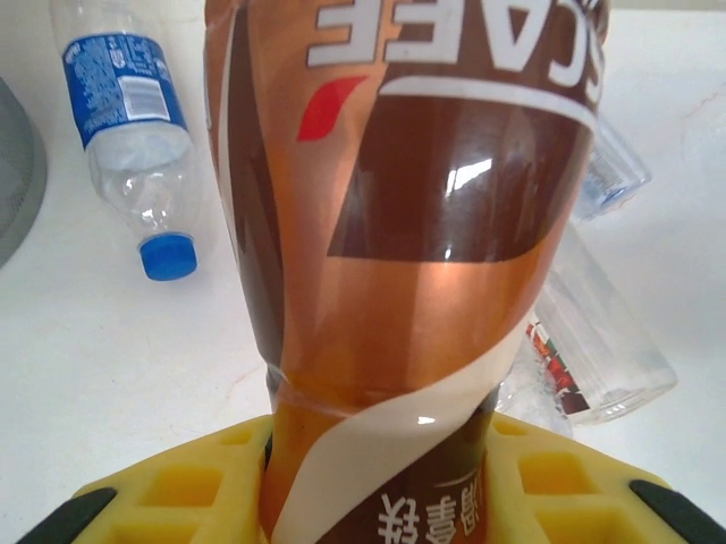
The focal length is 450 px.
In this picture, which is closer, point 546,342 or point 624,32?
point 546,342

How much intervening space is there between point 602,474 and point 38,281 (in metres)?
0.33

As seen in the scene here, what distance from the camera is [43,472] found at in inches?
9.78

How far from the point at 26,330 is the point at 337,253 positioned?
0.30 m

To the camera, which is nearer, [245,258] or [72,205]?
[245,258]

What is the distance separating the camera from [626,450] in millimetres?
296

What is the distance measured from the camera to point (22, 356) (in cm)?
26.7

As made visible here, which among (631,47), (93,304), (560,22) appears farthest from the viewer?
(631,47)

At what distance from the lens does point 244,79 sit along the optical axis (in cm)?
5.5

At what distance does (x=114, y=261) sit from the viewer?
29.5cm

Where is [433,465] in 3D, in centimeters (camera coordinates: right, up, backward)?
(0.9, -2.6, -6.0)

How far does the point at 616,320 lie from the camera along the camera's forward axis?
262 millimetres

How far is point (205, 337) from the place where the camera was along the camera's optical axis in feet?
0.94

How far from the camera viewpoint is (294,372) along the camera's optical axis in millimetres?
61

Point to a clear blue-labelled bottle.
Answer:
[126,102]

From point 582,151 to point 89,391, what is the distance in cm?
29.8

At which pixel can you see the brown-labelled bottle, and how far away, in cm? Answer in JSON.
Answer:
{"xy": [420, 261], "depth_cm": 5.3}

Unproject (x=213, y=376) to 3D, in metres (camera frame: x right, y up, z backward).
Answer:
(-0.094, -0.066, -0.278)

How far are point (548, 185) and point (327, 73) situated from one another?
0.03 metres
